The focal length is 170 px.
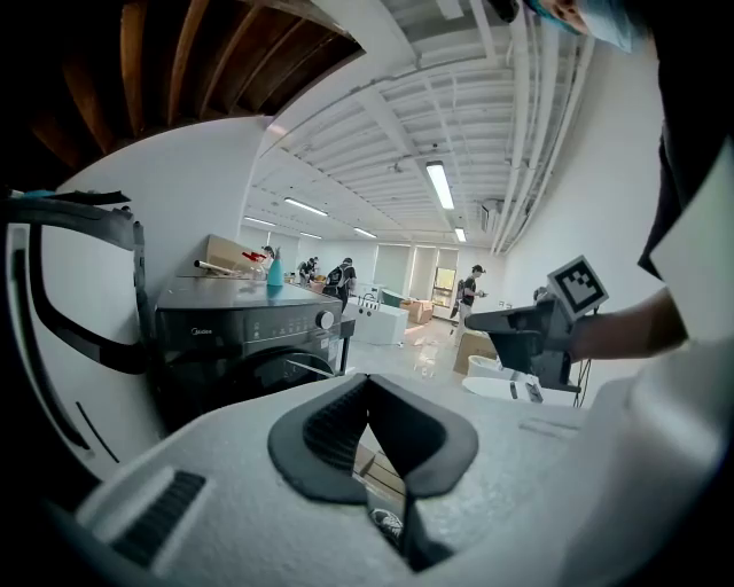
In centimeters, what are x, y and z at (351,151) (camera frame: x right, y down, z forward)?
(-21.8, -198.2, 208.5)

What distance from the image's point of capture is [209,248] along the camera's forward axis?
1167 mm

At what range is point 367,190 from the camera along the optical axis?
3281 mm

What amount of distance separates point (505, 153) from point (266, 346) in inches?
107.59

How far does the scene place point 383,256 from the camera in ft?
16.866

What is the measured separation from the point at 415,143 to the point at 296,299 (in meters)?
2.329

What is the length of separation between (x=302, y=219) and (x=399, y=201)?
3.112 metres

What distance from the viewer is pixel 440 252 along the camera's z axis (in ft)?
16.231

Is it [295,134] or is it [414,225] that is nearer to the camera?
[295,134]

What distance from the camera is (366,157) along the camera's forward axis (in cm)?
218.8

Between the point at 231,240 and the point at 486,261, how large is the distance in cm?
578.2

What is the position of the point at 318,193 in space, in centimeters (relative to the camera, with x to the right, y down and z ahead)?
(-111.8, -224.6, 361.3)

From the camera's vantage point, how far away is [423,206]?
3.569 m

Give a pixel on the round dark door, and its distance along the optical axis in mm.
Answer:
(266, 373), 450 mm

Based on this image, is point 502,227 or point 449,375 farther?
point 502,227

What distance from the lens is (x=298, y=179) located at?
3.019 metres

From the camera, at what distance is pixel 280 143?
75.33 inches

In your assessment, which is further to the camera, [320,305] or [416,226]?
[416,226]
